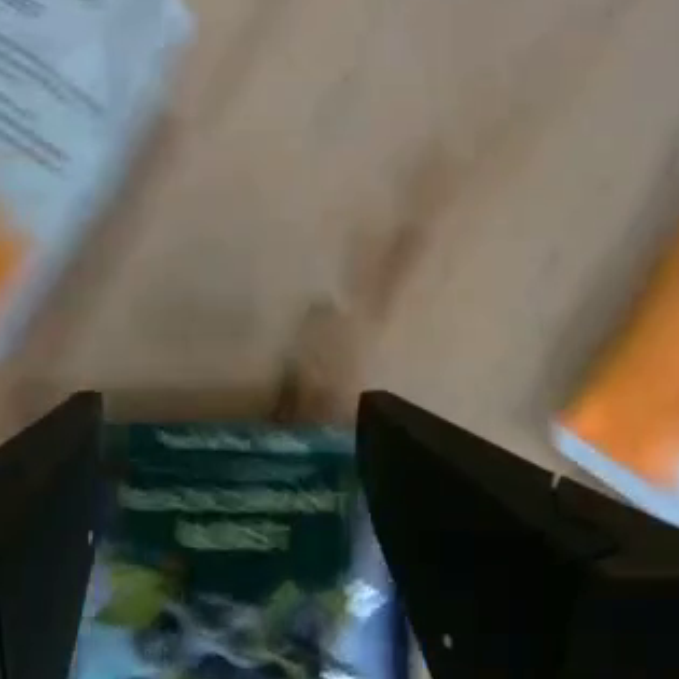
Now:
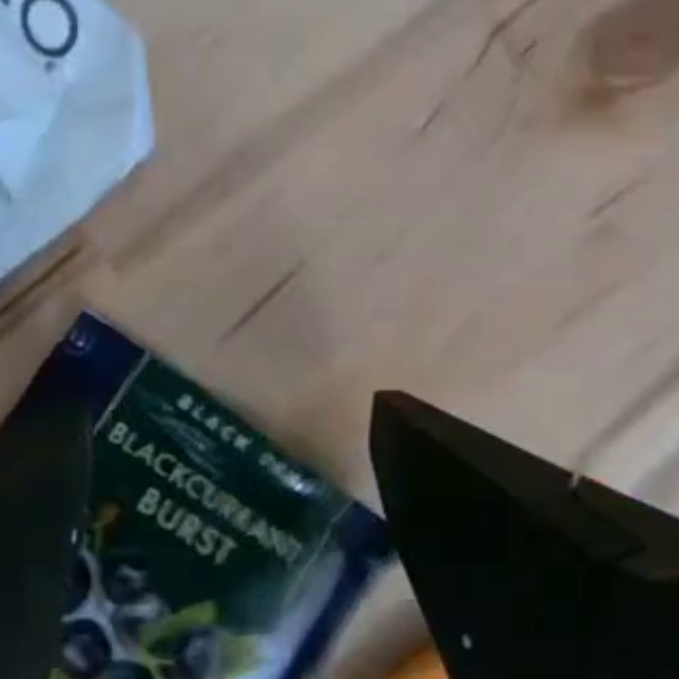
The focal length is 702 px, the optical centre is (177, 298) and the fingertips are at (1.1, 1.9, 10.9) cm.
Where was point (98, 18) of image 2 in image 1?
out of view
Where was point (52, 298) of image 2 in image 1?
[162, 187]
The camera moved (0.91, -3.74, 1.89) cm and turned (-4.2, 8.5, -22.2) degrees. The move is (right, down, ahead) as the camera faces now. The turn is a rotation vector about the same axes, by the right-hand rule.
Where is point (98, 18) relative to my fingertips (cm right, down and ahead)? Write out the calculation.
Match in image 1: out of view, so can't triangulate
Depth ≈ 11.2 cm
Right of the camera = (x − centre x) × depth ÷ focal length = (98 − 177) × 11.2 ÷ 702 = -1.3 cm
Down from the camera = (y − centre y) × depth ÷ focal length = (18 − 298) × 11.2 ÷ 702 = -4.5 cm
Offset = (right, down, depth) − fingertips = (-1.3, -4.5, 11.2) − (1.1, 1.9, 10.9) = (-2.4, -6.4, 0.3) cm
If I closed now, would that point be between the fingertips? no
